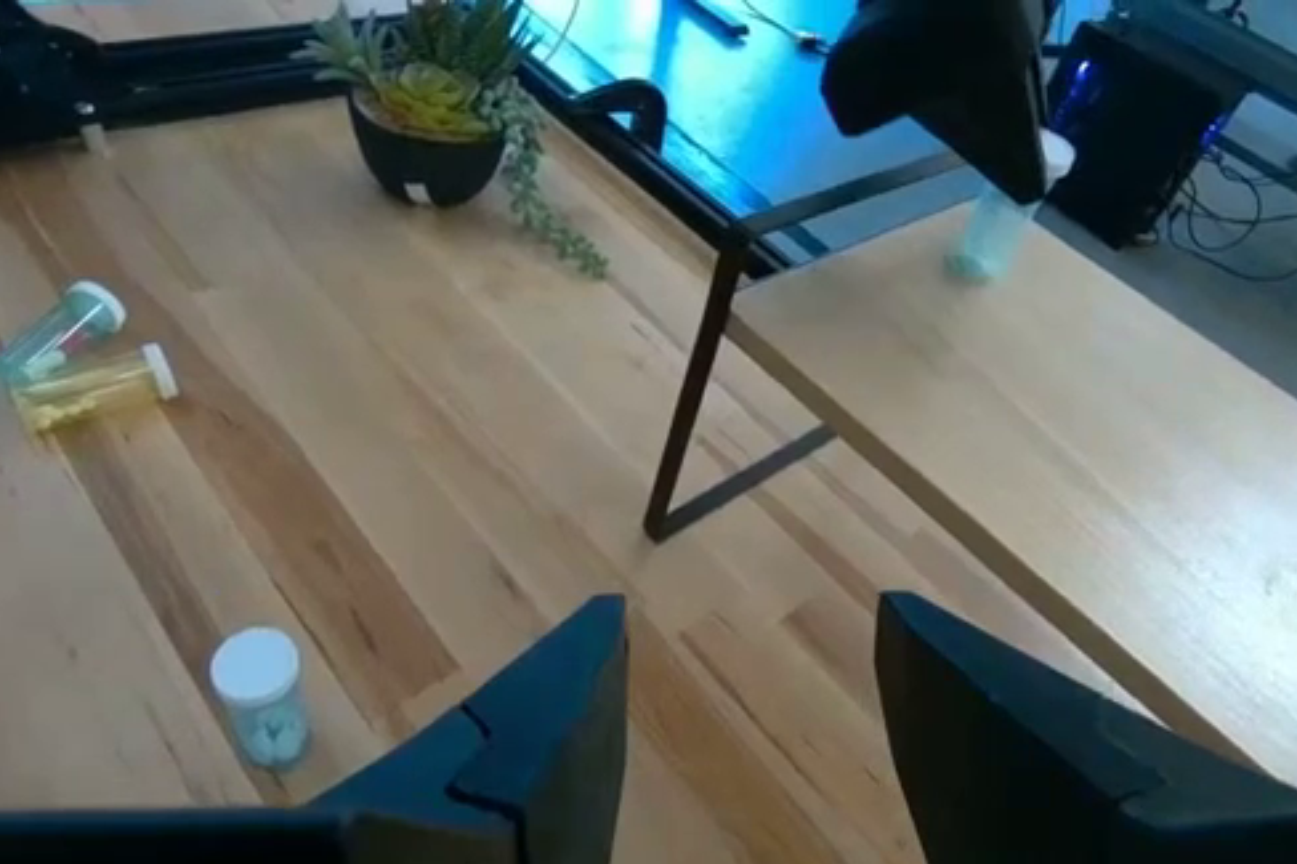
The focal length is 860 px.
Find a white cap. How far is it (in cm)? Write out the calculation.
Location: (256, 660)
Edges: (211, 667), (299, 667)
Span in the image = 299 - 211 = 88 px
True span ≈ 2.7 cm
Distance = focal length × true span / span in the image = 860 × 2.7 / 88 = 26.4 cm
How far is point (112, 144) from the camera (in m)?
0.55
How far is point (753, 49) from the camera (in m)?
2.91
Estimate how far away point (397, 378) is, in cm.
46.8
